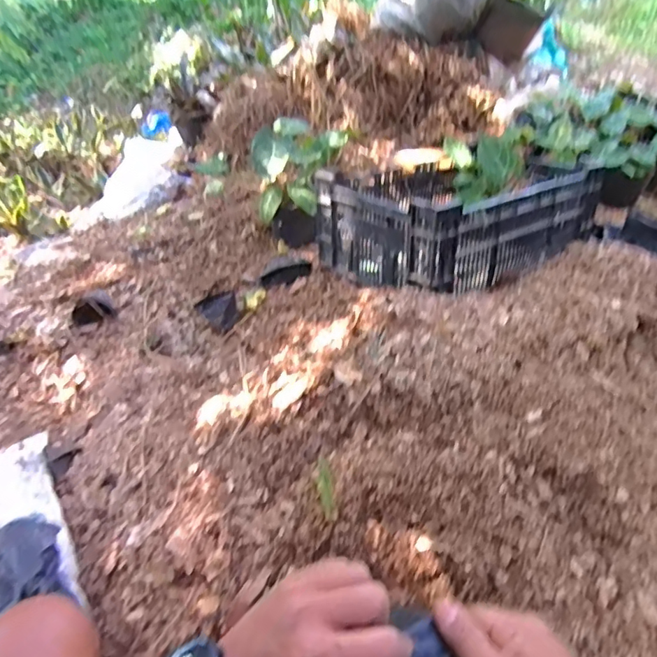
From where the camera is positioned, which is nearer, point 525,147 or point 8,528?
point 8,528

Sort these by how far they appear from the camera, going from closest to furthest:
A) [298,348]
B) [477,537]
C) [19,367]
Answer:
[477,537], [298,348], [19,367]

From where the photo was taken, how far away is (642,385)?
2.593 ft

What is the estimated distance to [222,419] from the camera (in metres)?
0.810

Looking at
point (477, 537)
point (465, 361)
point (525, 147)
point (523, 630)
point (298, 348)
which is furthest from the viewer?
point (525, 147)

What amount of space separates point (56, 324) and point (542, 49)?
238.4cm

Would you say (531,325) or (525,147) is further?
(525,147)

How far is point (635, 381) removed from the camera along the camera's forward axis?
784mm

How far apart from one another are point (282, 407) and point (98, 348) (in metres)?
0.657

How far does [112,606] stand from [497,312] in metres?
0.722

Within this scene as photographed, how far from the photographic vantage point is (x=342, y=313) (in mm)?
1009

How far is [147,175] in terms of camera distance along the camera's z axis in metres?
2.290

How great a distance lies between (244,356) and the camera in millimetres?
1066

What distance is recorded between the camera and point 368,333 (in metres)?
0.867

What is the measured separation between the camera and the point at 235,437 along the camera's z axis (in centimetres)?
77.8

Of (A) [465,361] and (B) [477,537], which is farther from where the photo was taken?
(A) [465,361]

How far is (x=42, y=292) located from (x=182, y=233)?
45.9 cm

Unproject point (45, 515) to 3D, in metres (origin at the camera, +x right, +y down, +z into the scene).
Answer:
(-0.451, 0.298, 0.808)

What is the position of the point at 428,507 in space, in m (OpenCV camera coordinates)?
(0.139, 0.248, 0.703)

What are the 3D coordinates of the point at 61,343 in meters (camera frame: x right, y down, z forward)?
(-0.649, 0.037, 1.237)

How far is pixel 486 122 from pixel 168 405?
1.670 meters

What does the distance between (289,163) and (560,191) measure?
738mm

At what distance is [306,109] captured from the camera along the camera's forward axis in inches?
72.99
